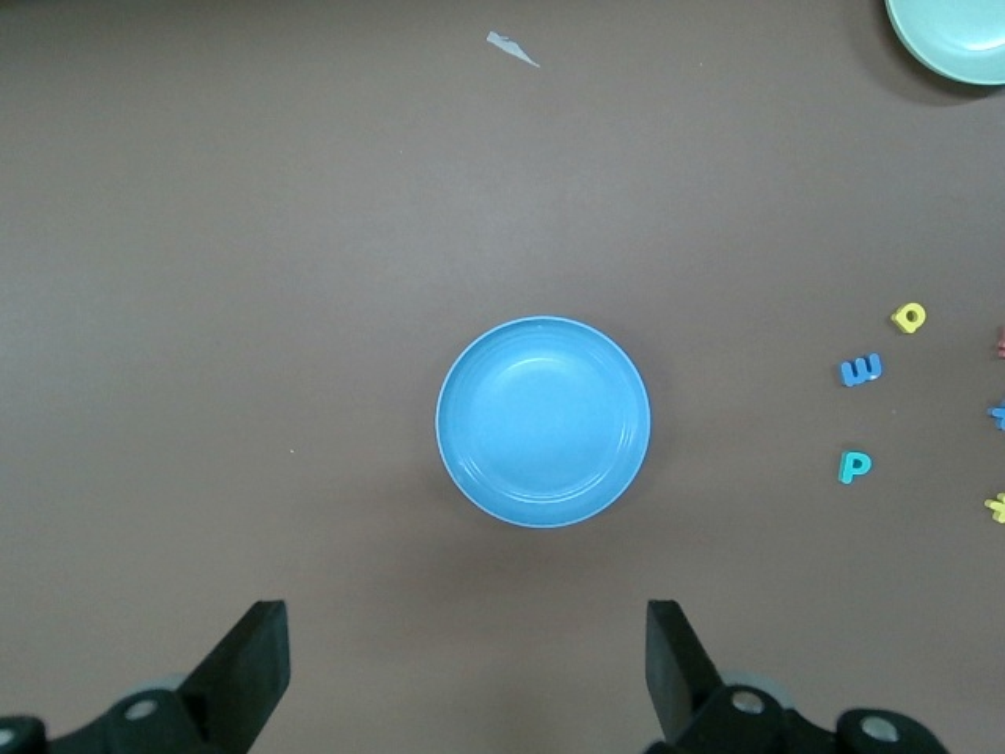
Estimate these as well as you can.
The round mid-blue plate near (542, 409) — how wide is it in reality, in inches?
approximately 7.7 inches
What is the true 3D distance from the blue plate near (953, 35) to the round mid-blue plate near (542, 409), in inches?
approximately 19.4 inches
